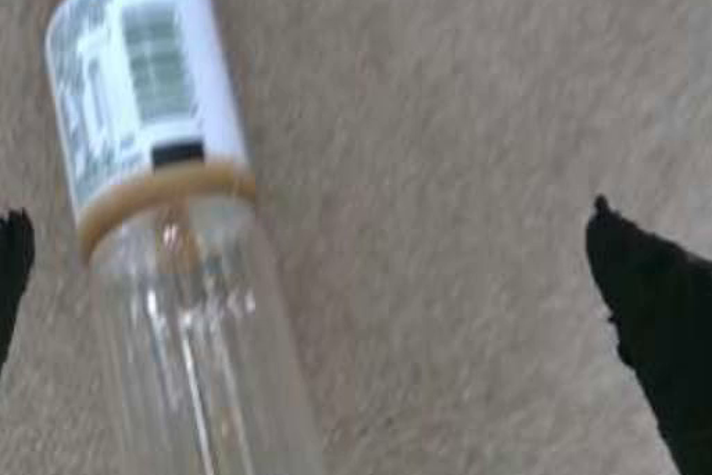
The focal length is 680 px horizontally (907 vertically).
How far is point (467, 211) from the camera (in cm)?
22.1
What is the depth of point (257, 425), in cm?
16.5
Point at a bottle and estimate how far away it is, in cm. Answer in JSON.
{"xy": [181, 254], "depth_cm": 16.6}
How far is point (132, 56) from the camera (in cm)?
17.3
